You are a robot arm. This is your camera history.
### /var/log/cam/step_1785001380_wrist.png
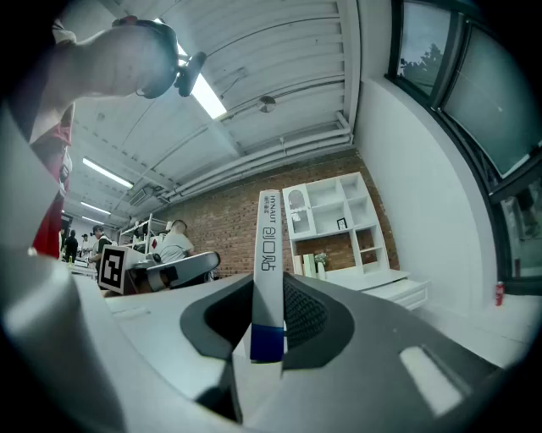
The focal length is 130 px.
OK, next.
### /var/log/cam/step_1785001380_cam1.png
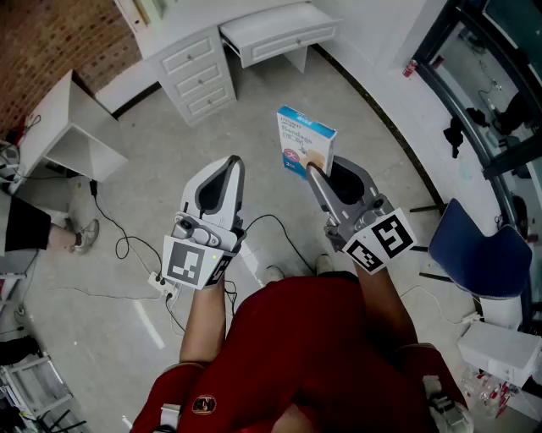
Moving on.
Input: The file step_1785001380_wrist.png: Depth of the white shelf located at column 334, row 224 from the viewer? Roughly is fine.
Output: 1.5 meters.
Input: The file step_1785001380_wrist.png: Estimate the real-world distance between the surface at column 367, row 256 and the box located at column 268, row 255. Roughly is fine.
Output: 1.8 meters.
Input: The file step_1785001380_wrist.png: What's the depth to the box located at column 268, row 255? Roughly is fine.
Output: 0.1 meters.
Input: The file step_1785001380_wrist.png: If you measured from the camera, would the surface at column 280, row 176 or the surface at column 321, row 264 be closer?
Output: The surface at column 321, row 264.
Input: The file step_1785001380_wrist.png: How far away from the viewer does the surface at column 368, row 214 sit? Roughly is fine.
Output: 1.3 meters.
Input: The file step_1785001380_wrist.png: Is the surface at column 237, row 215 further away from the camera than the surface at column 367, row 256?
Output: Yes.
